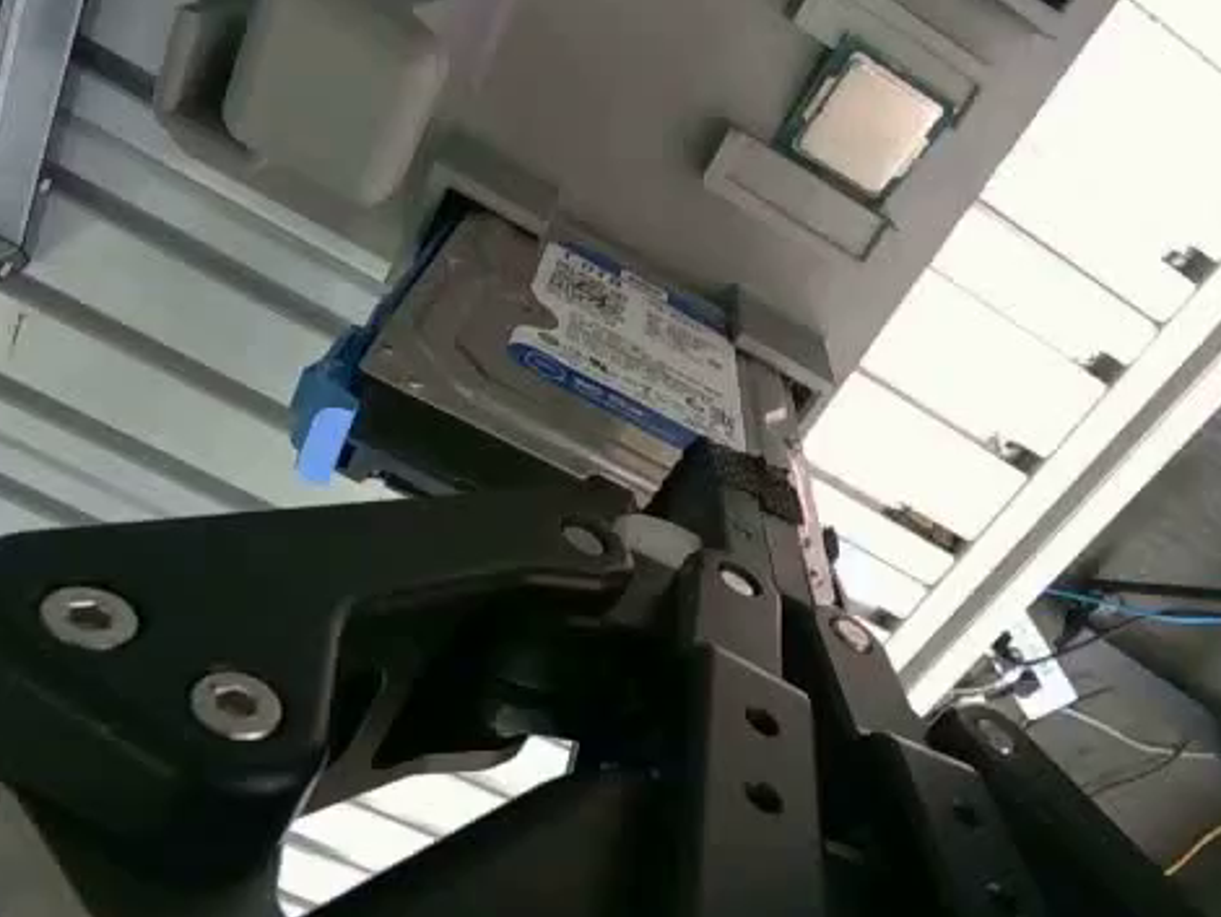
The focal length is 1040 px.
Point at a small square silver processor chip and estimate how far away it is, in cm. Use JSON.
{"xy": [866, 131], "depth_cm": 28.5}
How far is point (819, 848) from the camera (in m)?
0.083
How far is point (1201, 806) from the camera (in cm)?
156.4
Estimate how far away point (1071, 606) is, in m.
1.358
